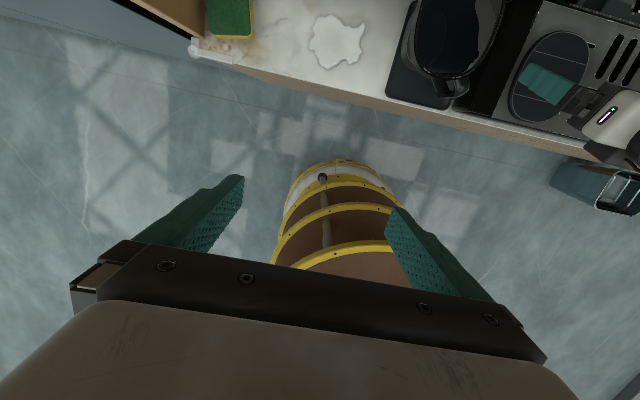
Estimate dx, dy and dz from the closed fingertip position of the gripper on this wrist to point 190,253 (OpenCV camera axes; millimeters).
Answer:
(-35, 11, -115)

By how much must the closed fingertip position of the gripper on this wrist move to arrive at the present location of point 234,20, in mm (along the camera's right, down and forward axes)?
(-131, -284, 198)

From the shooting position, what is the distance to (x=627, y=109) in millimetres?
233

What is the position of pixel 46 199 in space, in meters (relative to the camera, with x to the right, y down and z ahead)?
(-1.568, -0.003, 1.415)

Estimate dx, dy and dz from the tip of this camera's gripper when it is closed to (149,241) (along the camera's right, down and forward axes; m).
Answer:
(-0.058, 0.010, -0.099)

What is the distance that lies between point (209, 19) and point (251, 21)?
2.49 inches

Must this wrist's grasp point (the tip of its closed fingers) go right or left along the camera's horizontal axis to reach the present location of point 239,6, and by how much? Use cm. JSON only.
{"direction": "left", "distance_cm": 12.1}

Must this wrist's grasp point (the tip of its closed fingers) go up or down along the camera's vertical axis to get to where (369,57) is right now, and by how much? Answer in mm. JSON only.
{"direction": "up", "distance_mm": 255}

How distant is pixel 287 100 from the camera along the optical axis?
124.4cm

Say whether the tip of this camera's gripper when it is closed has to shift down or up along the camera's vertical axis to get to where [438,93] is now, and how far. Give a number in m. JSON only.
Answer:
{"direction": "up", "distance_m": 0.183}

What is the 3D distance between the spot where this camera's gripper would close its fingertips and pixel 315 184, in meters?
1.015

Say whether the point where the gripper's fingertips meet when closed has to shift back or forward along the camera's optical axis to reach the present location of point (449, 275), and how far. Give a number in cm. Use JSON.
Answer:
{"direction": "back", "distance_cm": 7.4}

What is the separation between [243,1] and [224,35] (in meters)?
0.057

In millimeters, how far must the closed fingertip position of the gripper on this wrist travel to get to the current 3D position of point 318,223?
567

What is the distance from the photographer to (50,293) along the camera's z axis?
165.8cm

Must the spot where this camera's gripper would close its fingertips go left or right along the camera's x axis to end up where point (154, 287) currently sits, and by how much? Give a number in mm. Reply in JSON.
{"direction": "left", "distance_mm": 36}

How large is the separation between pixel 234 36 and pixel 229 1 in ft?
0.146

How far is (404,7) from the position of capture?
0.408 meters

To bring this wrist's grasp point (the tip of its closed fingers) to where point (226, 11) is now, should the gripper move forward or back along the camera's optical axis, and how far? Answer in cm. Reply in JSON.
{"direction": "forward", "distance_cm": 19.4}

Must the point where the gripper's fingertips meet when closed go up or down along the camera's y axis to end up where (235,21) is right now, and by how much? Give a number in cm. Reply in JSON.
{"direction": "up", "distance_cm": 28.2}
